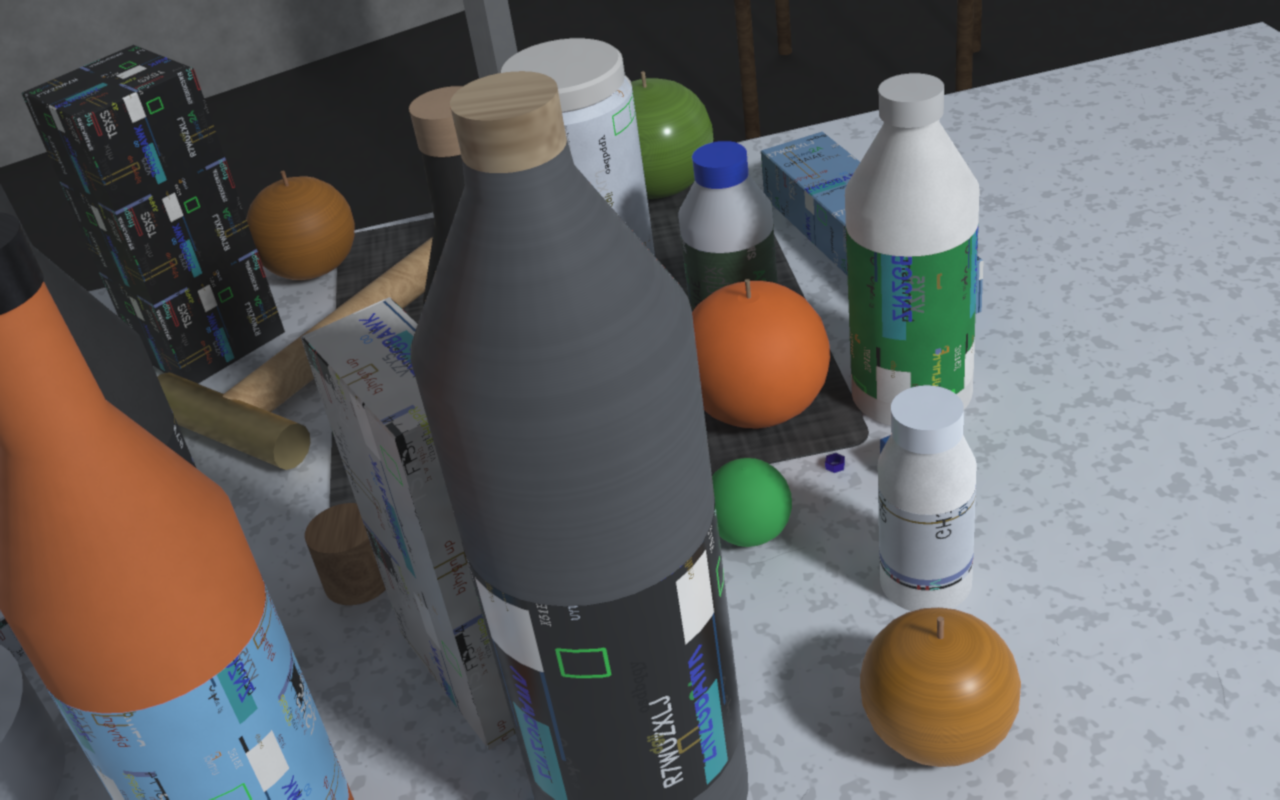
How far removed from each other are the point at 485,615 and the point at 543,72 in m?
0.413

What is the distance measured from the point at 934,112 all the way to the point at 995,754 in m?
0.288

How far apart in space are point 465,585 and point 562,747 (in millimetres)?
81

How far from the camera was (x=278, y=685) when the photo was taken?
46.5 cm

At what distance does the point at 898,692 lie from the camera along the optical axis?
52.4 cm

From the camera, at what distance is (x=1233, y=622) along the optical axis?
59.1 centimetres

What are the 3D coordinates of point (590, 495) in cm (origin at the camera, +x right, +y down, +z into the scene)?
(-1.5, 2.9, 40.5)

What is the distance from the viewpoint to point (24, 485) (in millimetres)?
395

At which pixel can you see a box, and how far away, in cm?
[158, 208], 77.4 cm

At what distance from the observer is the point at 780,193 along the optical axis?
0.898 meters

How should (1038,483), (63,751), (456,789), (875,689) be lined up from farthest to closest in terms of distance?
(1038,483) > (63,751) > (456,789) > (875,689)

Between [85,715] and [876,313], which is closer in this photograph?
[85,715]

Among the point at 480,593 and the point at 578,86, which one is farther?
the point at 578,86

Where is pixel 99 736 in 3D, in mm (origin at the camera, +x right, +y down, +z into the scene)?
(-174, 109, 438)

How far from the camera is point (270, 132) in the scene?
281.9cm

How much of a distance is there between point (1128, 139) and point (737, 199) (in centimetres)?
34.7

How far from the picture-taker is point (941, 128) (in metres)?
0.642

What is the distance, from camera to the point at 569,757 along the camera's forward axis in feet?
1.593
